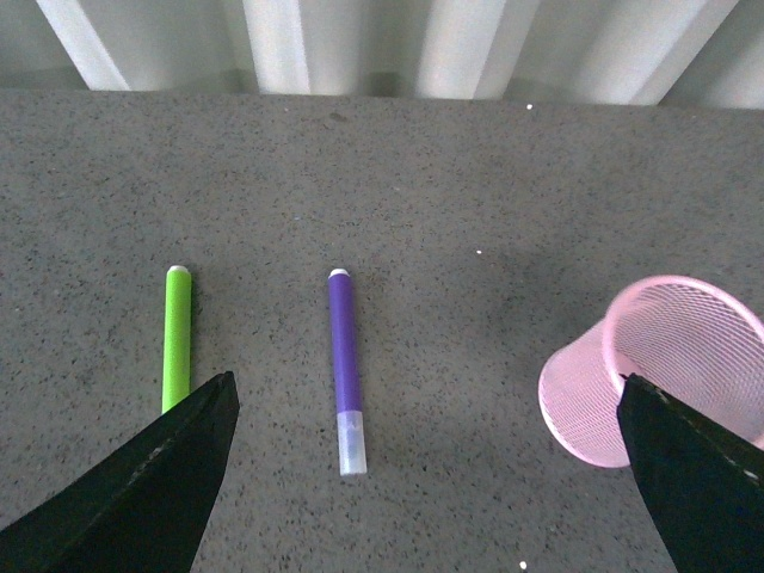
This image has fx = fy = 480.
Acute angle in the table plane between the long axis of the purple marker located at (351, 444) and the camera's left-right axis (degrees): 84
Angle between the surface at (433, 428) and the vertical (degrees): 90
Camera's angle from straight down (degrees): 28
